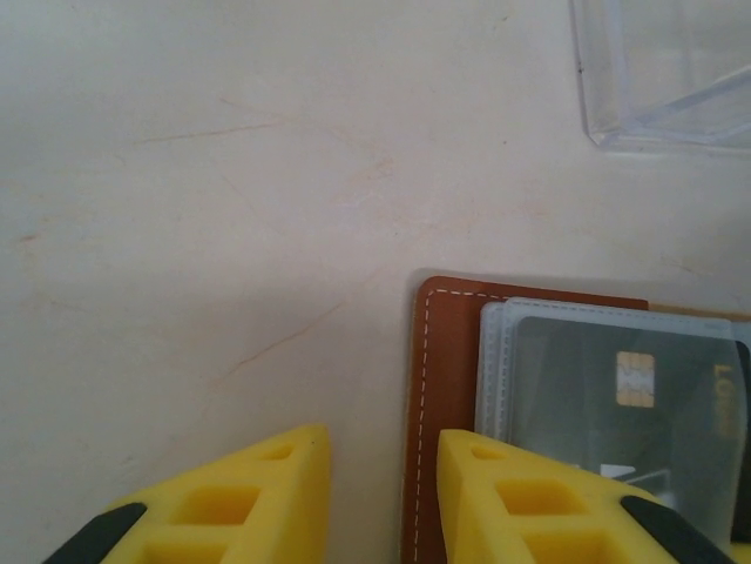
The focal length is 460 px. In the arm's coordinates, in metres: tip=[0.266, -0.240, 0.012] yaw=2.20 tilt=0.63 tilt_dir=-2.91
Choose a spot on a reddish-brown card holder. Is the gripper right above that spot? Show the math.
Reddish-brown card holder: at (447, 353)
Where the gripper would land: (381, 451)
Error right in the image ≈ 0.014 m
Error up in the image ≈ 0.019 m
Image right, in the arm's axes = (cos(yaw), sin(yaw)) = (cos(2.20), sin(2.20)) = (-0.589, 0.808)
Image up, in the arm's axes = (-sin(yaw), cos(yaw)) = (-0.808, -0.589)
Move = error right * image right + error up * image up = 0.014 * (-0.589, 0.808) + 0.019 * (-0.808, -0.589) = (-0.024, 0.000) m
Goal = tip + move = (0.266, -0.240) + (-0.024, 0.000) = (0.242, -0.240) m
Length of the move = sqrt((-0.024)^2 + 0.000^2) = 0.024 m
Lined up (within 0.02 m)? 0.024 >= 0.02, so no
